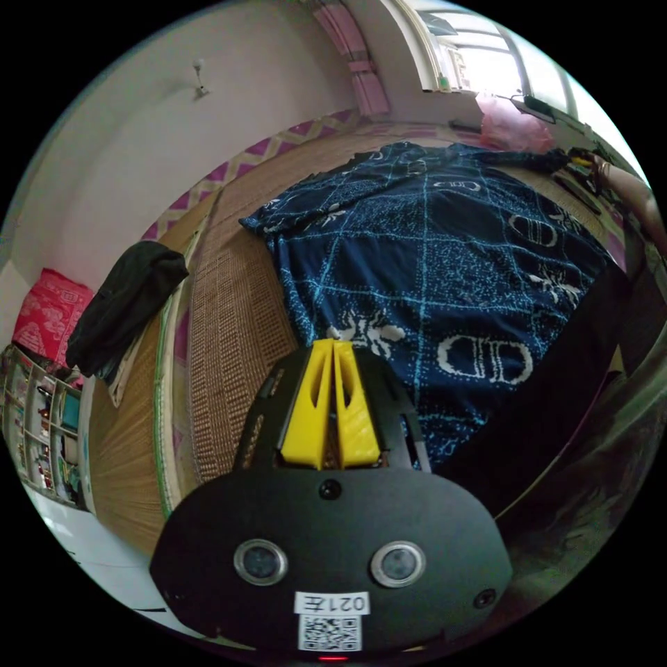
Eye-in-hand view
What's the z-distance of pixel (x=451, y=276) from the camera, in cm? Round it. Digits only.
23
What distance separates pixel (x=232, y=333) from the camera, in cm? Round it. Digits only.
31
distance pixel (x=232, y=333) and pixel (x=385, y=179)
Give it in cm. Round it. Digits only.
49
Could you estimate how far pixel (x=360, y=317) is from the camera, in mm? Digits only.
241
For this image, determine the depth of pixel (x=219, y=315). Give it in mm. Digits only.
344
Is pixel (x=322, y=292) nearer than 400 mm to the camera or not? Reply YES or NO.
YES
